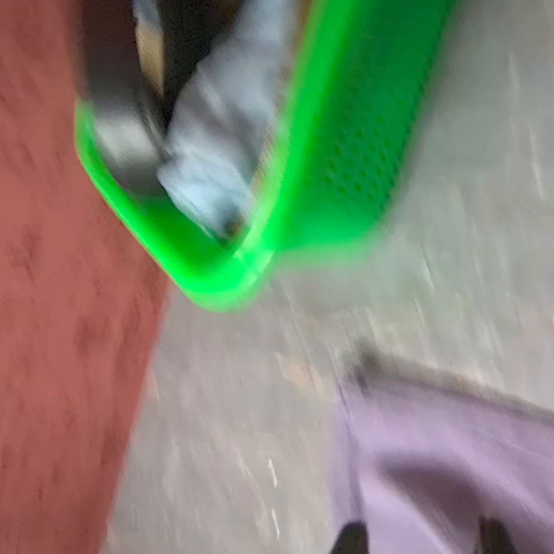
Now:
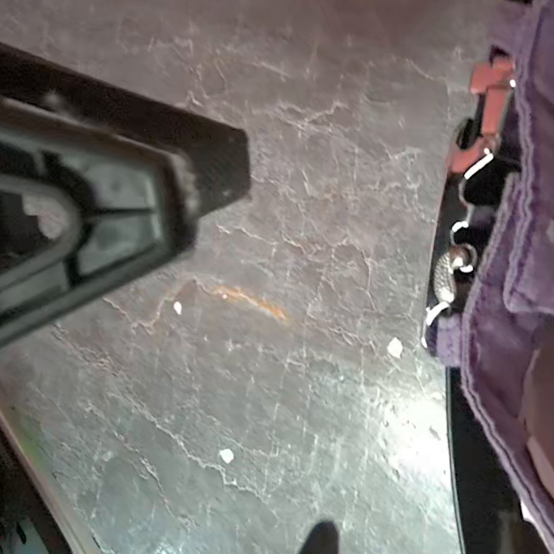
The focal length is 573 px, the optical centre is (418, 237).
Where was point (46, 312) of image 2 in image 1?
moved
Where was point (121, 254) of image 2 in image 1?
moved
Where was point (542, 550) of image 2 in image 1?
moved
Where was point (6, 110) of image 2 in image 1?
moved
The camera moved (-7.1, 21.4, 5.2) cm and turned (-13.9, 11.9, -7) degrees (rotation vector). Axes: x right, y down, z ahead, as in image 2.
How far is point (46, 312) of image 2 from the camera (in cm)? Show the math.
In image 1: it moved, so can't triangulate
Depth by eye ≈ 9.5 cm
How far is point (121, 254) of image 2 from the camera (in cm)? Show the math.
In image 1: it moved, so can't triangulate
Depth by eye ≈ 9.7 cm
